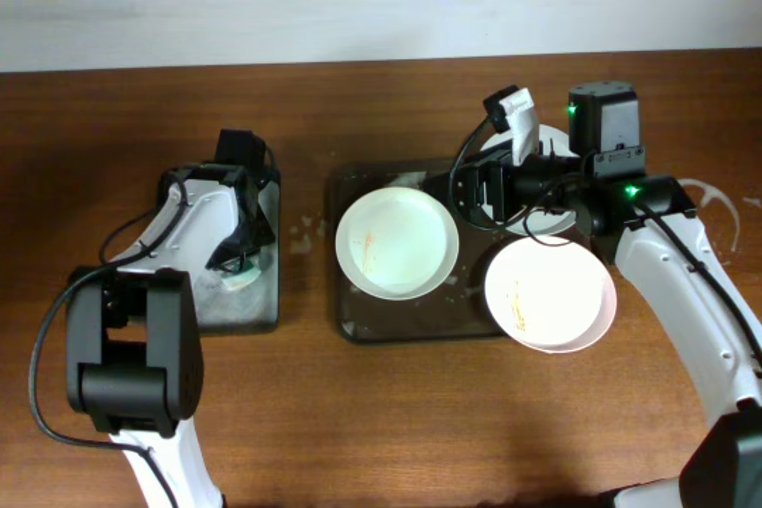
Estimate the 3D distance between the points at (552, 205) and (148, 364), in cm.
41.8
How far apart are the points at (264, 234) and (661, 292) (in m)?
0.53
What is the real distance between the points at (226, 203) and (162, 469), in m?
0.26
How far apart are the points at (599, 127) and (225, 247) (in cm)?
48.1
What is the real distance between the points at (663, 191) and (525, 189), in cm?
14.8
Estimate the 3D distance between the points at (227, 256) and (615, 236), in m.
0.51
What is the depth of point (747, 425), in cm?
41.5
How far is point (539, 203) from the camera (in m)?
0.68
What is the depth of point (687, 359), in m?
0.50
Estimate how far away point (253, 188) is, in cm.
72.3
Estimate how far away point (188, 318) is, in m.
0.52
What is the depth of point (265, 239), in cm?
87.4
